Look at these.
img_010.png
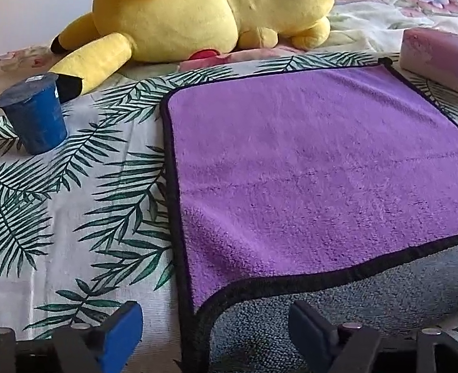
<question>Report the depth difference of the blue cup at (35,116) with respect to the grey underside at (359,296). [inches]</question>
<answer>~5.1 inches</answer>
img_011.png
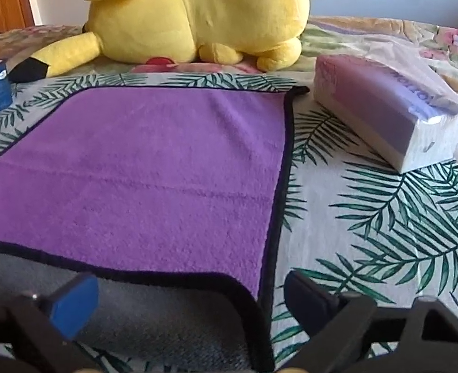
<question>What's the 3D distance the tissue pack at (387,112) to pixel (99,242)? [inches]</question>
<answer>~9.7 inches</answer>
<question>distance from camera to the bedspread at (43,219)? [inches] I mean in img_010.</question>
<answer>~9.8 inches</answer>
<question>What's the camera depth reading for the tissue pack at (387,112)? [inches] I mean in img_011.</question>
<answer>~10.5 inches</answer>
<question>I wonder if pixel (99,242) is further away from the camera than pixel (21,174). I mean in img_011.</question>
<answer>no</answer>
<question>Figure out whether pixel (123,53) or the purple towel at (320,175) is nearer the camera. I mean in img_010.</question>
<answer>the purple towel at (320,175)</answer>
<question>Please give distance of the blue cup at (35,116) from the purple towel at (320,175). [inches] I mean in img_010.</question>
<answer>~10.0 inches</answer>
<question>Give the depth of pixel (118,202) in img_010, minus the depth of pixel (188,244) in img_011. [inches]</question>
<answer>1.7 inches</answer>
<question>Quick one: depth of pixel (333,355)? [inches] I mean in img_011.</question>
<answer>~2.5 inches</answer>
